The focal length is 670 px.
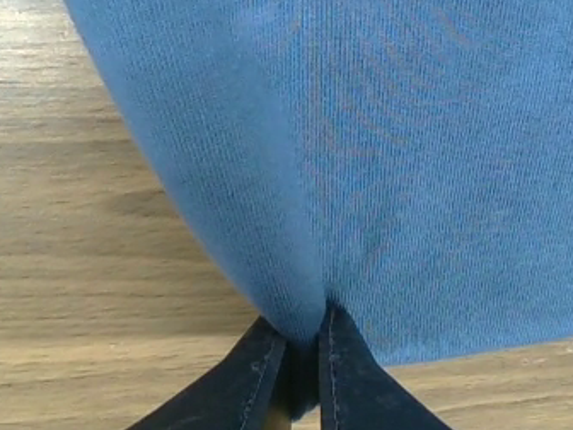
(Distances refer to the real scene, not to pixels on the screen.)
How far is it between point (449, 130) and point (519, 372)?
0.078 meters

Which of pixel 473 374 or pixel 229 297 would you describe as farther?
pixel 473 374

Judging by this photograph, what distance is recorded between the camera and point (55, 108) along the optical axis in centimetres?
11.8

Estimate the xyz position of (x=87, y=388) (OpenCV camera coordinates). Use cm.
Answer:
(-4.6, 4.0, 15.6)

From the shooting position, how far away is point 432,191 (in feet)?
0.428

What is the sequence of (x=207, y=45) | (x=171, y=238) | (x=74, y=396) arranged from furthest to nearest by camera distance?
(x=74, y=396)
(x=171, y=238)
(x=207, y=45)

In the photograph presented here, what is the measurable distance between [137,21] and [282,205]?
0.138 ft

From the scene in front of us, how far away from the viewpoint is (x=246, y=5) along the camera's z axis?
0.362ft

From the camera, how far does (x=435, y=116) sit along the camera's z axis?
0.402 feet

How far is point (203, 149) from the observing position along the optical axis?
123 millimetres

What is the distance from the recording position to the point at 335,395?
9.2 cm

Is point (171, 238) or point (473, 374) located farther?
point (473, 374)

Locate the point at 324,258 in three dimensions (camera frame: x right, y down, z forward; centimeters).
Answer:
(0.8, 0.9, 13.6)

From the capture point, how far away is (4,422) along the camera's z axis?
0.160m

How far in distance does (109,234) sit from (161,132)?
0.025 m

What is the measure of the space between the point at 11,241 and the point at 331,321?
0.064 meters

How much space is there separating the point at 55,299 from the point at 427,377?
0.090 m

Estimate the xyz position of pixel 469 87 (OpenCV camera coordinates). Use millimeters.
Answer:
(33, -23, 120)

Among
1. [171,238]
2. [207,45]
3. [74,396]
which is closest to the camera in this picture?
[207,45]

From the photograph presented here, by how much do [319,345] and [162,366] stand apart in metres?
0.047

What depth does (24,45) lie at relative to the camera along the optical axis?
0.366 feet

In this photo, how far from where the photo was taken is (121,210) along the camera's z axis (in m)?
0.130

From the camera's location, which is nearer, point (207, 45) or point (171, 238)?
point (207, 45)
